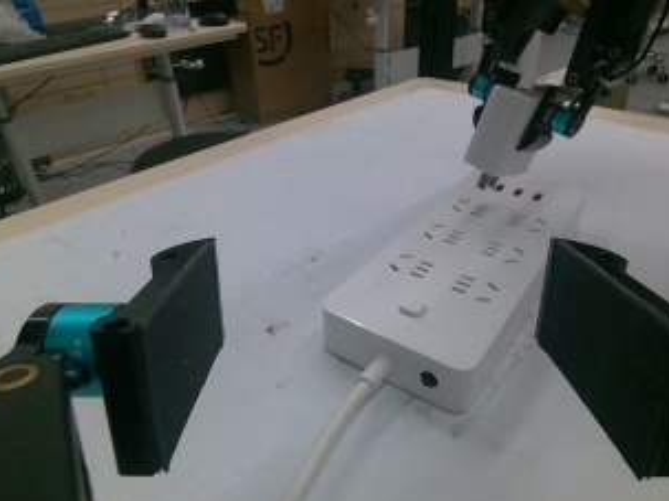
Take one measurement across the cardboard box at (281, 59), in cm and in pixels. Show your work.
True size ≈ 58.3 cm
Edge pixels: (231, 63), (330, 57)
Apparent size = √((330 − 231)² + (63 − 57)²) = 99 px
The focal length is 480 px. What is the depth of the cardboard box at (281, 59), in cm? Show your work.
Distance from the camera = focal length × true size ÷ apparent size = 480 × 58.3 ÷ 99 = 282.7 cm
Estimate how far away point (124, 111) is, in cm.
180.5
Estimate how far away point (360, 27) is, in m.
2.84
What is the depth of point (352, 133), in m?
0.56
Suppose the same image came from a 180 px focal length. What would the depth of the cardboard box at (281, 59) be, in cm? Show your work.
Distance from the camera = focal length × true size ÷ apparent size = 180 × 58.3 ÷ 99 = 106.0 cm
